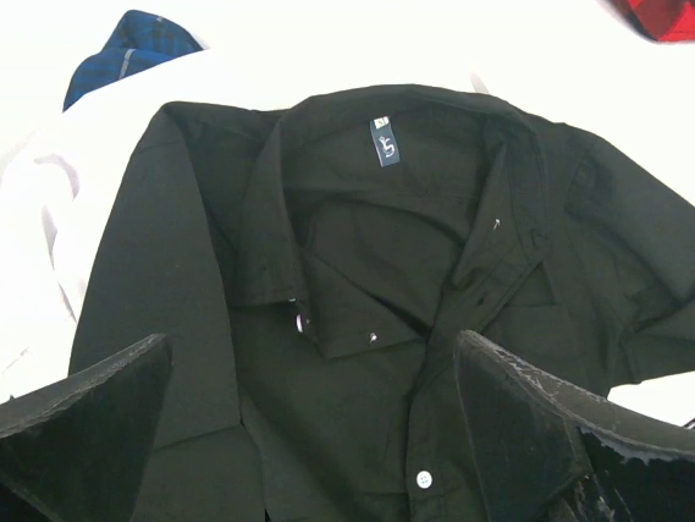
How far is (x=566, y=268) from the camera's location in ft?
1.34

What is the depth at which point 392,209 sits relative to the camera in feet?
1.17

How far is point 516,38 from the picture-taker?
44.8cm

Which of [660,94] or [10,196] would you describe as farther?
[660,94]

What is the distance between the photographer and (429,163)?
0.36 metres

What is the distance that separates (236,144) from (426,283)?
0.17 m

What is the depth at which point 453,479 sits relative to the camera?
347mm

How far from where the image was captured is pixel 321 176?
0.34 meters

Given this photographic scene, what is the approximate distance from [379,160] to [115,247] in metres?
0.19

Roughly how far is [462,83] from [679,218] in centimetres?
20.6

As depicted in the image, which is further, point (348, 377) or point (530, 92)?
point (530, 92)

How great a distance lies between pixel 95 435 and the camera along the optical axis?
0.324 ft

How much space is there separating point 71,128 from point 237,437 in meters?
0.24

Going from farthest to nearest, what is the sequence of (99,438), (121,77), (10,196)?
1. (121,77)
2. (10,196)
3. (99,438)

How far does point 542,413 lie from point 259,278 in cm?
23.4

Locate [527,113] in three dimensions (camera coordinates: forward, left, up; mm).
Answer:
(413, -156, 128)

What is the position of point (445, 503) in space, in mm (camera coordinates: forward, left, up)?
(345, -71, -176)

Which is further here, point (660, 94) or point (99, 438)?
point (660, 94)

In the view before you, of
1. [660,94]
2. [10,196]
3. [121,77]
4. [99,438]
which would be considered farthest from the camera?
[660,94]

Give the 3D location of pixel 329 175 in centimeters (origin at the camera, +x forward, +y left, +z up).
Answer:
(33.9, 1.3, 6.1)

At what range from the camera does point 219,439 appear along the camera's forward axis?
28.9cm

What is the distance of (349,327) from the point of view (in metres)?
0.33

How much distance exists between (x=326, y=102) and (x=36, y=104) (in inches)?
10.83
